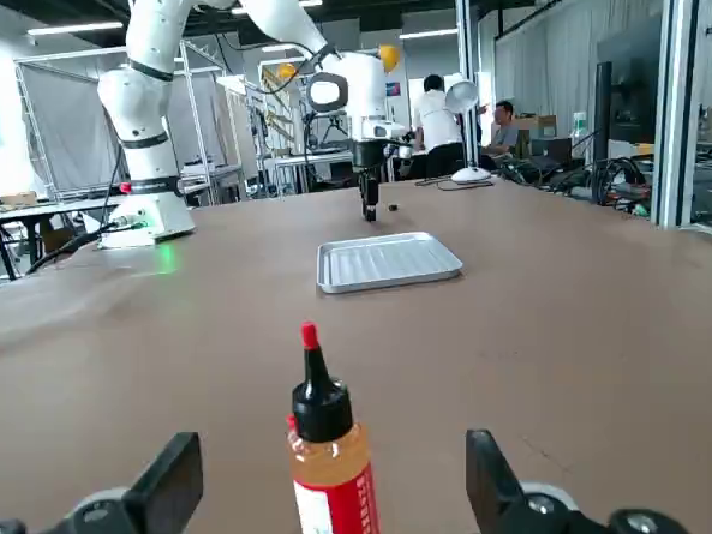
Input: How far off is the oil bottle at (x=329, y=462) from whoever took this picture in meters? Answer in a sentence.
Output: That's 0.173m.
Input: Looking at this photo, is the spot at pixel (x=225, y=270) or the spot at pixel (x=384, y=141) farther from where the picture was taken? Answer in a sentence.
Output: I'd go with the spot at pixel (x=384, y=141).
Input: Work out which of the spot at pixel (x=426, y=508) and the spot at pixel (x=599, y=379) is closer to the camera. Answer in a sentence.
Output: It looks like the spot at pixel (x=426, y=508) is nearer.
